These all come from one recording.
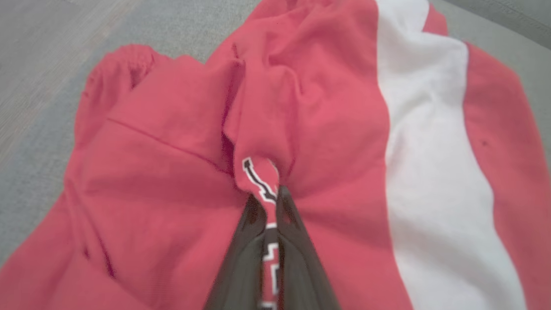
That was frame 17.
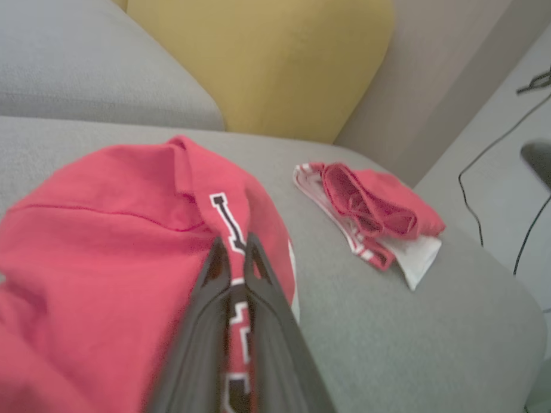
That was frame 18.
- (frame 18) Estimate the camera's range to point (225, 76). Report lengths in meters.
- Roughly 0.694 m.
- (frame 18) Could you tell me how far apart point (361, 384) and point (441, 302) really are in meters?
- 0.176 m or so.
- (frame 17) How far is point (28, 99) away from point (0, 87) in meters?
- I get 0.075 m.
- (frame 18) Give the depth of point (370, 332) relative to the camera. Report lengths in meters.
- Roughly 0.248 m from the viewpoint.
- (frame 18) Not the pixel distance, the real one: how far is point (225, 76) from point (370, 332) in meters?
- Estimated: 0.640 m.
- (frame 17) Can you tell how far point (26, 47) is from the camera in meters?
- Roughly 0.551 m.
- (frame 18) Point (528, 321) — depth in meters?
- I'd estimate 0.404 m.
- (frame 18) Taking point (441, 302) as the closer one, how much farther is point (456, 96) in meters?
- That's about 0.358 m.
